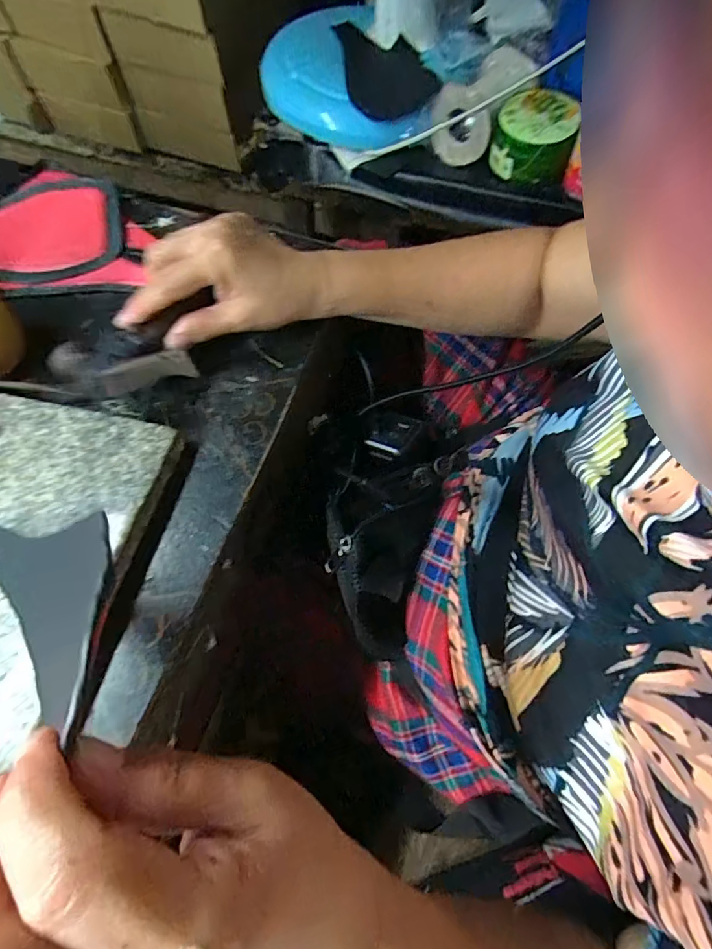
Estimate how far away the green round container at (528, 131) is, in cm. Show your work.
Opposite edges: (534, 87), (534, 186)
True size: about 12.1 cm
Size in pixels = 186 - 87 = 99 px
Focal length: about 480 px
Depth = focal length * true size / size in pixels = 480 * 12.1 / 99 = 58.7 cm
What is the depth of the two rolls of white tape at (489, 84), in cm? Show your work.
Opposite edges: (509, 45), (441, 161)
True size: about 17.0 cm
Size in pixels = sqrt((509 - 441)^2 + (161 - 45)^2) = 134 px
Depth = focal length * true size / size in pixels = 480 * 17.0 / 134 = 60.9 cm
